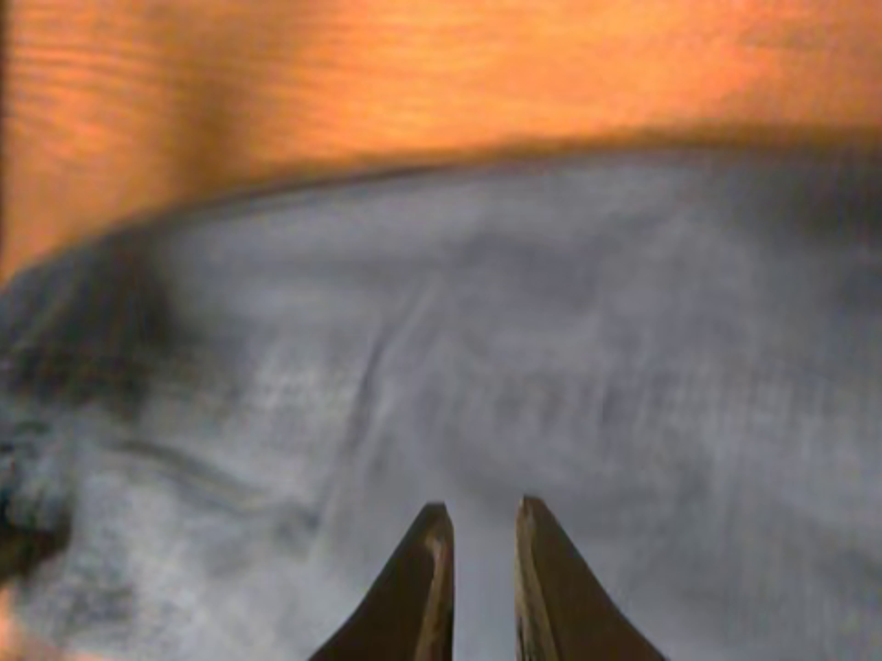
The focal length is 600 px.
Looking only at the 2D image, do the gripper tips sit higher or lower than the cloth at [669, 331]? lower
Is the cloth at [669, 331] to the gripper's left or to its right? right
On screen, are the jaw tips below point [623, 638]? no
